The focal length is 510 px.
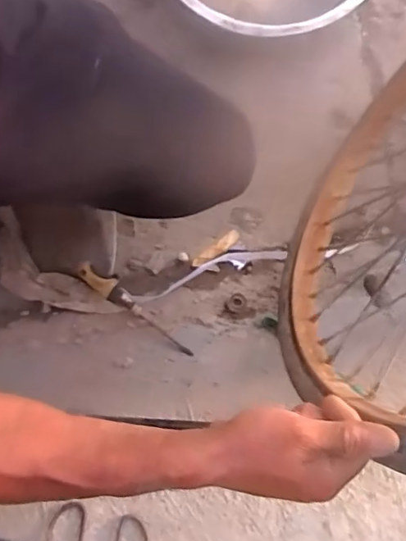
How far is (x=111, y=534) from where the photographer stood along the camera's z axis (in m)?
0.621

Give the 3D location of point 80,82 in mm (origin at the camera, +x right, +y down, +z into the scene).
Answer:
(-126, -187, 510)

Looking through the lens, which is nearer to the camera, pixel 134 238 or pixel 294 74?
pixel 134 238

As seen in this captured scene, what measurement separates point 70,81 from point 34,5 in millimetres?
73

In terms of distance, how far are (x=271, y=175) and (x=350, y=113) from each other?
0.163m

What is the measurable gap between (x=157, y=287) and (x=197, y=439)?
1.462ft

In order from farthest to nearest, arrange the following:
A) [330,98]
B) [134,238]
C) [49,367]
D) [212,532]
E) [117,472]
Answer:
[330,98], [134,238], [49,367], [212,532], [117,472]

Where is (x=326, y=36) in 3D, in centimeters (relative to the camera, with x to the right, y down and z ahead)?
(19.6, -38.8, 92.1)

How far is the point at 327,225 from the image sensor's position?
0.690m

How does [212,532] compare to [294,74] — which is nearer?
[212,532]

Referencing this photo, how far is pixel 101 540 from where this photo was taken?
24.25 inches

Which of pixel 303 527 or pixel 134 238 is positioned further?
pixel 134 238

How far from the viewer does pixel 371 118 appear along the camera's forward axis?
2.342ft

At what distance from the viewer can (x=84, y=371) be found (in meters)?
0.724

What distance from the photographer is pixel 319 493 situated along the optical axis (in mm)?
367

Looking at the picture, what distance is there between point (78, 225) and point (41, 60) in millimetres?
312

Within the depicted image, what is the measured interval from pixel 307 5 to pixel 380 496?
719 millimetres

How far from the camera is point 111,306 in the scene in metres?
0.761

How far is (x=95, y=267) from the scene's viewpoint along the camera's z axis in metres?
0.777

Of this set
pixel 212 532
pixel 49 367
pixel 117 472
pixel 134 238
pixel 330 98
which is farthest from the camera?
pixel 330 98

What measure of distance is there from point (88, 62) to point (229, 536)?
58.2cm

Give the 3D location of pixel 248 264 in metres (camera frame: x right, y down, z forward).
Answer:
(0.064, -0.006, 0.816)

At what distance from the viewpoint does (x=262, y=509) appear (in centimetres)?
65.3
